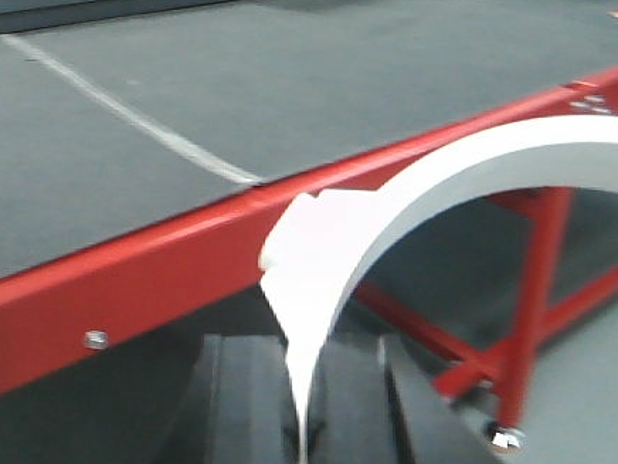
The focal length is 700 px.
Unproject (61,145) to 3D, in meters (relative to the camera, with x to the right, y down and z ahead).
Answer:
(-0.286, -0.100, 0.804)

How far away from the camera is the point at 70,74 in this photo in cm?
99.4

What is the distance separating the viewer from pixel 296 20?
4.205ft

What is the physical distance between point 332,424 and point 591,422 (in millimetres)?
2260

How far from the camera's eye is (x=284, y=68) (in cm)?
102.6

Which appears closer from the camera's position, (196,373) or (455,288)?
(196,373)

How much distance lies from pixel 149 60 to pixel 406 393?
102.2 centimetres

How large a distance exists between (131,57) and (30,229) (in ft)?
1.629

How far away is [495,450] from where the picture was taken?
6.072 ft

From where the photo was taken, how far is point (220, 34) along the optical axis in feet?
3.859

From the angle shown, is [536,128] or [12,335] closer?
[536,128]

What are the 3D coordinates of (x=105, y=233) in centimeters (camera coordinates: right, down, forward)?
(-19.9, 0.1, 68.4)

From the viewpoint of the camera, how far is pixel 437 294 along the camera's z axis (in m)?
2.572

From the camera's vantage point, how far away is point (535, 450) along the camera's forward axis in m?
2.025

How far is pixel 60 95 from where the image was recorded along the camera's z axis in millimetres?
932

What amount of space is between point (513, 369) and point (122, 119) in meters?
1.466

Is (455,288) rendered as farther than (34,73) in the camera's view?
Yes
